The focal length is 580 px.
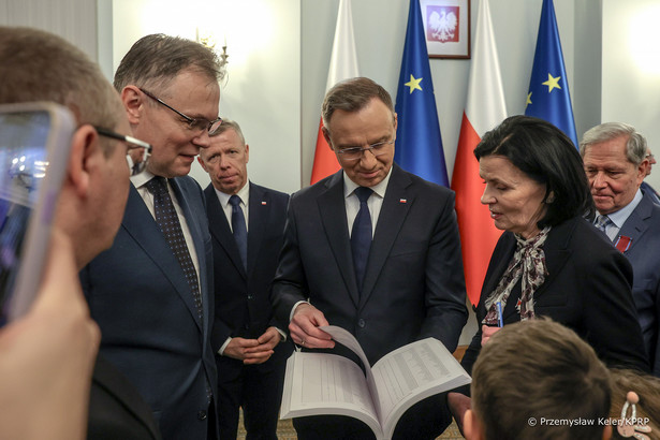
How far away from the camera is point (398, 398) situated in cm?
150

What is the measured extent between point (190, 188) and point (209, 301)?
1.35ft

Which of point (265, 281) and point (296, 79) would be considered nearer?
point (265, 281)

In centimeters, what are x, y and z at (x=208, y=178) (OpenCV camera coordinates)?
(-98, -33, 470)

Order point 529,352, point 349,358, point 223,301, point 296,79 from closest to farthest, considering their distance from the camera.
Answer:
point 529,352 → point 349,358 → point 223,301 → point 296,79

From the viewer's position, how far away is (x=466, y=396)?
1.77 meters

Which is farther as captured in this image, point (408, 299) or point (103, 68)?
point (103, 68)

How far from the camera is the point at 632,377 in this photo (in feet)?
4.45

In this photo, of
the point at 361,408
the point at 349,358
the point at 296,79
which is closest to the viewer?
the point at 361,408

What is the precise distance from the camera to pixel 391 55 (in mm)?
5363

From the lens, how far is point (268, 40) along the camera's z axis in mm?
4855

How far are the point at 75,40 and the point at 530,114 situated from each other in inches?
155

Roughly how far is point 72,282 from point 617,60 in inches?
225

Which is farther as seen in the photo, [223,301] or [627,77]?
[627,77]

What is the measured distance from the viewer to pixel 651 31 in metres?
5.21

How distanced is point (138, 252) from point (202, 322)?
318 mm

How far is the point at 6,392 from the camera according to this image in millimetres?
374

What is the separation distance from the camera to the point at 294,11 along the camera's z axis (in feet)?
16.1

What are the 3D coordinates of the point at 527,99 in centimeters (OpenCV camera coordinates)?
(180, -110, 531)

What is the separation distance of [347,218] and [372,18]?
357cm

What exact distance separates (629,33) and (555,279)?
4.34 m

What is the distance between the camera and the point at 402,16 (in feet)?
17.5

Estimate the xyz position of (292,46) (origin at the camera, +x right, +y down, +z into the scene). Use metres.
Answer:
(-0.31, -1.45, 4.88)
